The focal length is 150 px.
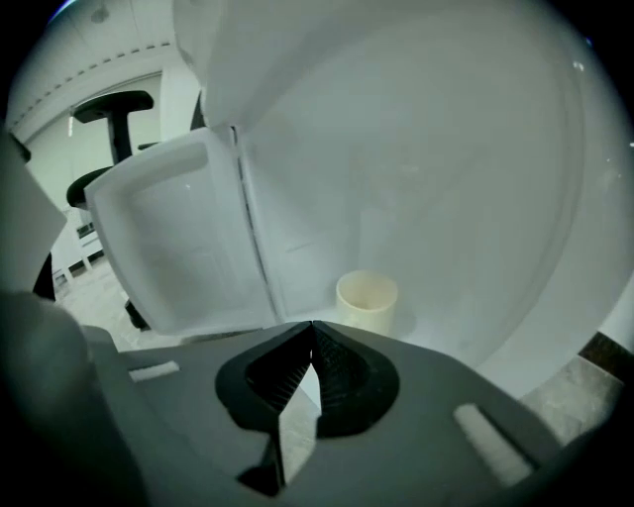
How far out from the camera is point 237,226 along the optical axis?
185 mm

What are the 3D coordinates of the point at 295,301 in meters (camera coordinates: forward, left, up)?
(0.253, 0.033, -0.092)

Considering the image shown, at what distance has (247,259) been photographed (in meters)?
0.211

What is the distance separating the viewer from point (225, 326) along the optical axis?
0.838ft

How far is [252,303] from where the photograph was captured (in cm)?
24.8

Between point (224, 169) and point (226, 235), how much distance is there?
86 millimetres

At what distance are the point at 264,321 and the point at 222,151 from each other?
281 mm

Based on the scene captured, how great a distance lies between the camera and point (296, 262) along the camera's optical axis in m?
0.236

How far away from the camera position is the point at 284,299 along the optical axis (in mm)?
249

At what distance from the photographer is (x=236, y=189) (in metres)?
0.165

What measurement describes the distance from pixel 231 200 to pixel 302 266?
0.467 ft

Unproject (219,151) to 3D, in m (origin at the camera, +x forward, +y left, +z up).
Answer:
(0.139, 0.111, 0.115)

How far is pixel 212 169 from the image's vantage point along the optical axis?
0.147m
